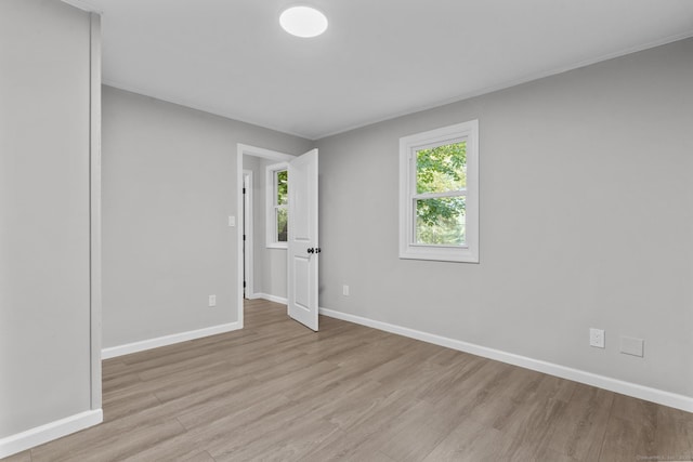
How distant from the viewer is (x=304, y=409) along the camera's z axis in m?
2.12

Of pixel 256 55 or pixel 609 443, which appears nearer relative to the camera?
pixel 609 443

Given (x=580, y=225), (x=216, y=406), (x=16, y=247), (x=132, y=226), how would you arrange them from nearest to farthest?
1. (x=16, y=247)
2. (x=216, y=406)
3. (x=580, y=225)
4. (x=132, y=226)

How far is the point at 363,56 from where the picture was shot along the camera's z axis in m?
2.48

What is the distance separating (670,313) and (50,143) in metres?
3.83

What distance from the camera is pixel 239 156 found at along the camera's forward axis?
382 centimetres

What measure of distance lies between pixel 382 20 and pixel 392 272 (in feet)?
8.09

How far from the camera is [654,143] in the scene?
2254 millimetres

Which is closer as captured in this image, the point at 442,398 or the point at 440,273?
the point at 442,398

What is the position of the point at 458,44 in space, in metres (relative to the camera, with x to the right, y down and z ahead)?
(0.76, -1.27, 2.32)

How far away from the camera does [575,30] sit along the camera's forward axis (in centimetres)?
214

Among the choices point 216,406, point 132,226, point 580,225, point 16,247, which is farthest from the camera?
point 132,226

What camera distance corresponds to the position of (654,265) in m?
2.26

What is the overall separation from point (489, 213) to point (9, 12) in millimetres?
3373

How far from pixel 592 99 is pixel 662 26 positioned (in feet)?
1.70

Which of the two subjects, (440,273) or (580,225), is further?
(440,273)

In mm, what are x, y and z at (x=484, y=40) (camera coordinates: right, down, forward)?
(917, -1266, 2256)

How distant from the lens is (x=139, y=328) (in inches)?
122

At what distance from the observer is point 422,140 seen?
349 centimetres

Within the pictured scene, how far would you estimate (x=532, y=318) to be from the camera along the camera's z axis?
2.77m

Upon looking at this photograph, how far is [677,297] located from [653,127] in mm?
1122

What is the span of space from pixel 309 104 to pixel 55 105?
208cm

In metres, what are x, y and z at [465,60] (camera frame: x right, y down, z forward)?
(0.88, -1.27, 2.52)
